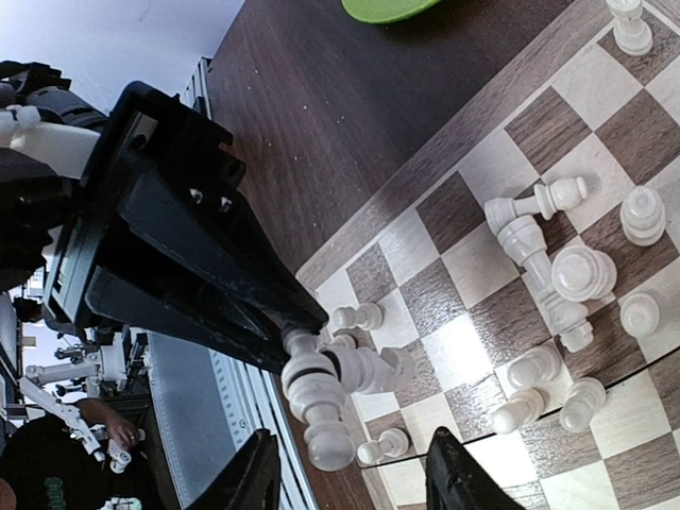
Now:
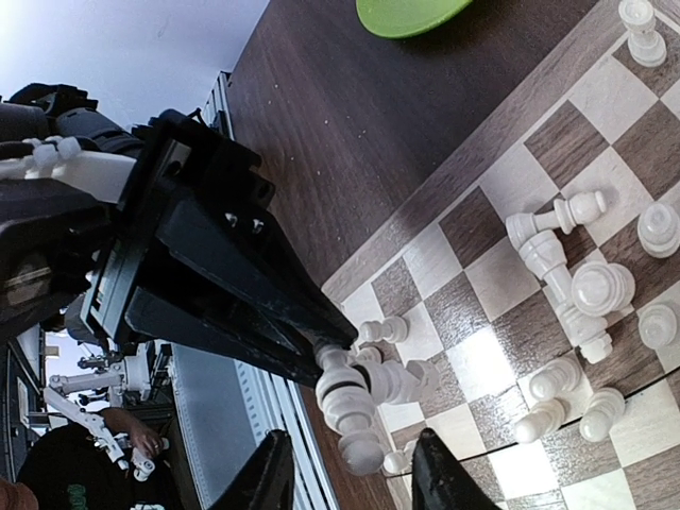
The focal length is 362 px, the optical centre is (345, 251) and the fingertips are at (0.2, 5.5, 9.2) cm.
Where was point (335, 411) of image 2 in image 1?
[302, 400]
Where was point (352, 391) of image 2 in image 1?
[320, 378]
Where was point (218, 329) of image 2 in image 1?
[179, 312]
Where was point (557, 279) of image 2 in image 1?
[536, 266]
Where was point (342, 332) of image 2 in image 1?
[311, 315]
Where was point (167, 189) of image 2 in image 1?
[129, 162]
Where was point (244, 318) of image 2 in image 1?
[211, 302]
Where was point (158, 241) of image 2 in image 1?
[119, 217]
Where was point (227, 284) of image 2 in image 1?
[190, 262]
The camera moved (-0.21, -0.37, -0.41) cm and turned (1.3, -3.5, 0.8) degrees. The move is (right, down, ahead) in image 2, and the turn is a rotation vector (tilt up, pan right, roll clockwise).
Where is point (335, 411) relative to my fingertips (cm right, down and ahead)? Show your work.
Match in image 1: (302, 400)
Lens distortion: small
Corrected for the turn = (302, 400) rotated by (-1.3, 3.5, -0.8) degrees = (326, 409)
Shift in x = 326 - 335 = -9 px, too small to triangulate
Depth ≈ 9.9 cm
Right of the camera ≈ -0.3 cm
Down from the camera ≈ 4.7 cm
From the fingertips = (right, down, depth) - fingertips = (-0.3, 4.7, 9.9) - (0.2, 5.5, 9.2) = (-0.5, -0.8, 0.7) cm
Between the fingers? maybe
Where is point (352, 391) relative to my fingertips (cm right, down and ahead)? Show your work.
Match in image 1: (320, 378)
Lens distortion: small
Corrected for the turn = (320, 378) rotated by (-1.3, 3.5, -0.8) degrees = (344, 387)
Shift in x = 344 - 352 = -8 px, too small to triangulate
Depth ≈ 10.3 cm
Right of the camera ≈ 0.2 cm
Down from the camera ≈ 4.2 cm
From the fingertips = (right, down, depth) - fingertips = (0.2, 4.2, 10.3) - (0.2, 5.5, 9.2) = (0.0, -1.3, 1.1) cm
Between the fingers? no
